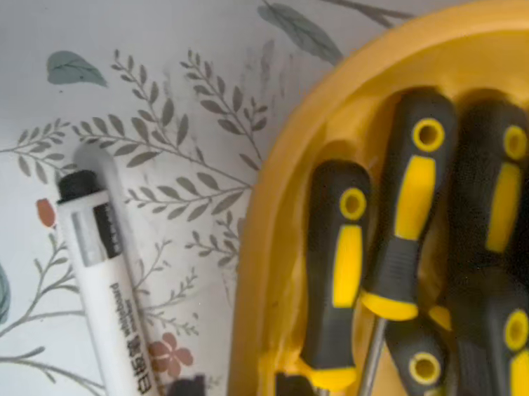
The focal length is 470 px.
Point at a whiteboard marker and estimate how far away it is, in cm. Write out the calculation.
Pixel: (85, 211)
Endpoints: (87, 320), (137, 307)
Size in the image = √((137 − 87)² + (320 − 307)²) = 52 px
Physical size ≈ 1.6 cm
Depth = focal length × physical size ÷ size in the image = 470 × 1.6 ÷ 52 = 14.5 cm
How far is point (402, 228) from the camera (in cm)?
12.4
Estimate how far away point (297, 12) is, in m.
0.153
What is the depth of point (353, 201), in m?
0.125
